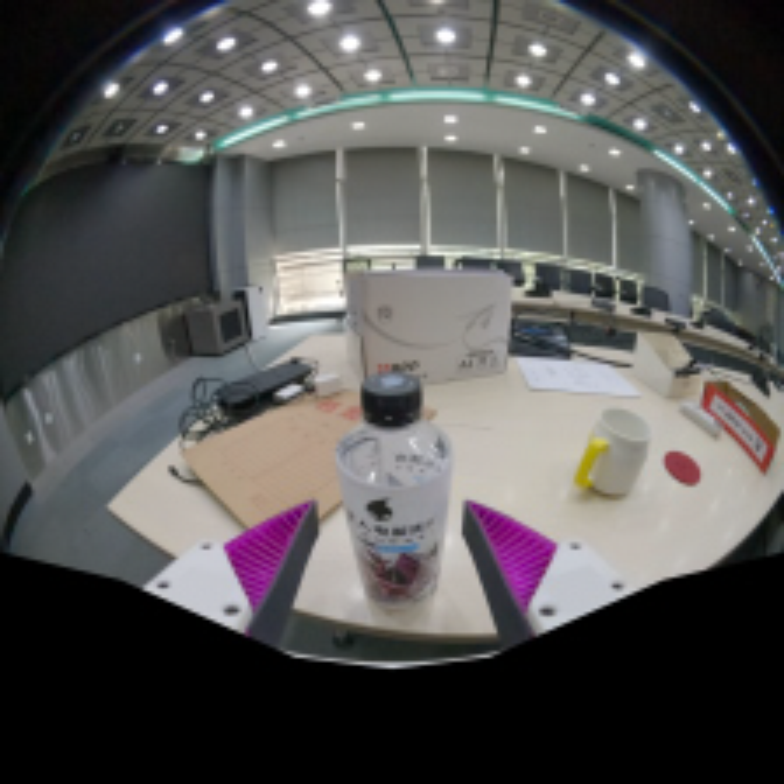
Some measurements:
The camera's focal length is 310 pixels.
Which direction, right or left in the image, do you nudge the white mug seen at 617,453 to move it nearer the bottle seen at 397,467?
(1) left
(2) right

(1)

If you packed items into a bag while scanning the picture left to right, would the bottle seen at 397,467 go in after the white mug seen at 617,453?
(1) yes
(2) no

(2)

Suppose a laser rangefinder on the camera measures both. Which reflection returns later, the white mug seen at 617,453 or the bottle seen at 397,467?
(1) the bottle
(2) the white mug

(2)

